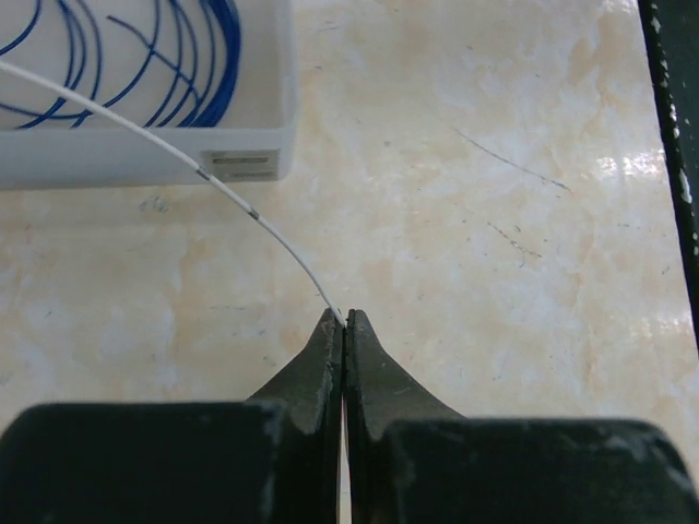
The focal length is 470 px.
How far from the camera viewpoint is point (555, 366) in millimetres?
232

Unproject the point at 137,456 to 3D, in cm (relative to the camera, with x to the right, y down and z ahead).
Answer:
(-1.4, 1.3, 3.1)

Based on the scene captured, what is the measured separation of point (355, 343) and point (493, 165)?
163 millimetres

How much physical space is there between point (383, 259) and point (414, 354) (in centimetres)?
4.7

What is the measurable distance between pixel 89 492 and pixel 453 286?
0.689 ft

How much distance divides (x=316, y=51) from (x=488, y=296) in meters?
0.15

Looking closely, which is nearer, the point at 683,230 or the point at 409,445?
the point at 409,445

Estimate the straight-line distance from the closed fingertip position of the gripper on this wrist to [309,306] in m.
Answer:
0.07

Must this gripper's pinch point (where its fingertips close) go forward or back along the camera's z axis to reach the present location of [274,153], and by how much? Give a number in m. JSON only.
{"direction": "forward", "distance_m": 0.035}

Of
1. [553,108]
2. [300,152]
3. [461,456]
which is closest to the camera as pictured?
[461,456]

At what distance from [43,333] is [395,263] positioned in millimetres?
157

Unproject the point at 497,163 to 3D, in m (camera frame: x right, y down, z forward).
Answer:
(0.076, -0.051, 0.242)

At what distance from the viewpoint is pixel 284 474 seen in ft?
0.12

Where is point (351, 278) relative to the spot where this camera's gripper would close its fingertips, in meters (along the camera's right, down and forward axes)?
(0.002, -0.011, 0.072)

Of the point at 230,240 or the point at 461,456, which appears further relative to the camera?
the point at 230,240

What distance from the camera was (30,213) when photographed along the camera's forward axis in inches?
7.97

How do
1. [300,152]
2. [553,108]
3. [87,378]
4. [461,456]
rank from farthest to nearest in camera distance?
[553,108]
[300,152]
[87,378]
[461,456]

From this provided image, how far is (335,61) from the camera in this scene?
23.5 centimetres

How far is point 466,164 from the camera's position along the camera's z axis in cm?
23.9

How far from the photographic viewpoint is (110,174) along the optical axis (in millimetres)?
196

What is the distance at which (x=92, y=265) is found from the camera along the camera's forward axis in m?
0.20

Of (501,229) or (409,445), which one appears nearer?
(409,445)

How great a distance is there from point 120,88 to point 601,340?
0.26m

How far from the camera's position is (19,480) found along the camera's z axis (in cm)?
3.0

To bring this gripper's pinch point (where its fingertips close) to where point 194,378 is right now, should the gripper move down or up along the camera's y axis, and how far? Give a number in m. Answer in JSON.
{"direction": "down", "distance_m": 0.031}

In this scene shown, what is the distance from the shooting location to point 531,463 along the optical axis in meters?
0.03

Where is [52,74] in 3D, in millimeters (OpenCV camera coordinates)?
(-132, -83, 207)
